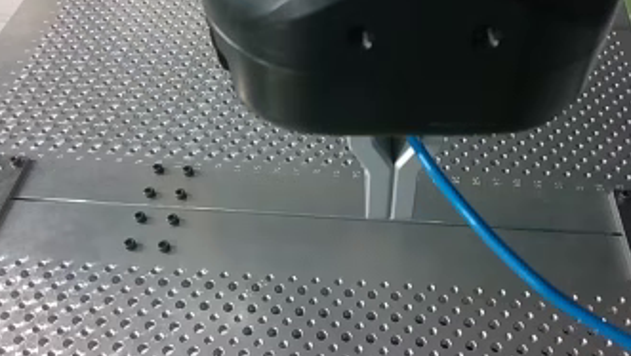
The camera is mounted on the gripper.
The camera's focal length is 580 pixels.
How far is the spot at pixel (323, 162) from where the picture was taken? Maybe 58.8 cm.
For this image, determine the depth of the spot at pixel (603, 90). 64.8 cm, roughly.
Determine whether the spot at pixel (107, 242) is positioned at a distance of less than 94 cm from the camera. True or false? True.
